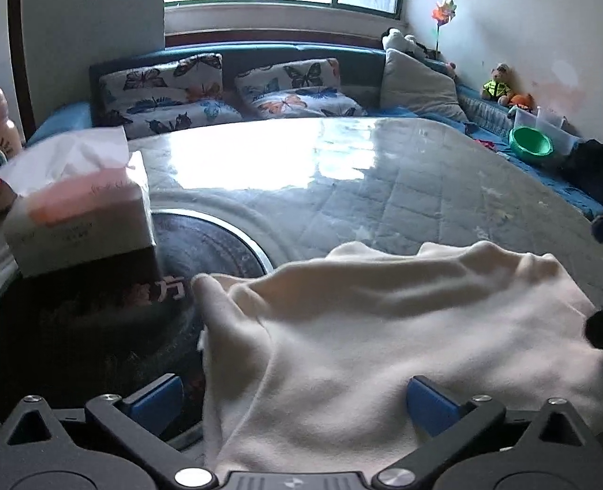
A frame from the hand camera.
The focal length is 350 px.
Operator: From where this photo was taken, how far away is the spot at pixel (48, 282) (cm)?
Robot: 22.4
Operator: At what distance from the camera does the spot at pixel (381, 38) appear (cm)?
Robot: 229.6
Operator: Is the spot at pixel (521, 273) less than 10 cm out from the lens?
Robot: No
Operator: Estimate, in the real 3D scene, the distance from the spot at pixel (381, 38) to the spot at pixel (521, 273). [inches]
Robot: 105.1
